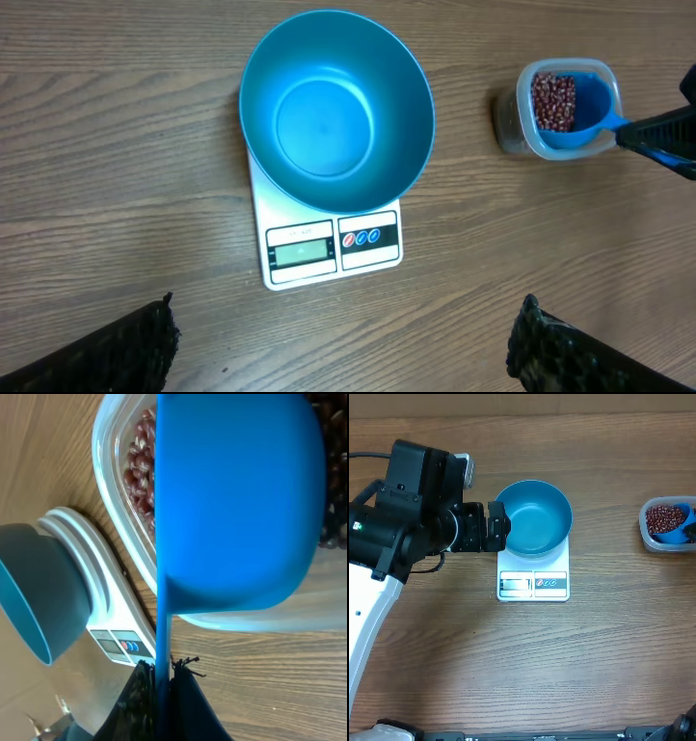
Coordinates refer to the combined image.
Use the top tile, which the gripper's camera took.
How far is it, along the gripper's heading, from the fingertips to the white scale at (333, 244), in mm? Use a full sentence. Along where the gripper points, the separation between its tips and the white scale at (333, 244) is 232mm.
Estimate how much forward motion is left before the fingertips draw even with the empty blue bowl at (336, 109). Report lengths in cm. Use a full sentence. Only counting the approach direction, the empty blue bowl at (336, 109) is forward of the fingertip plane by 28.4cm.
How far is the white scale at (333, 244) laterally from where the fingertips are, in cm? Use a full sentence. The TCP must translate sideways to align with the white scale at (333, 244), by 1.6cm to the left.
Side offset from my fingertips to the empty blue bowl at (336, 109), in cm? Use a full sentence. In the left-right direction, the empty blue bowl at (336, 109) is displaced from the claw by 1.3cm to the left.
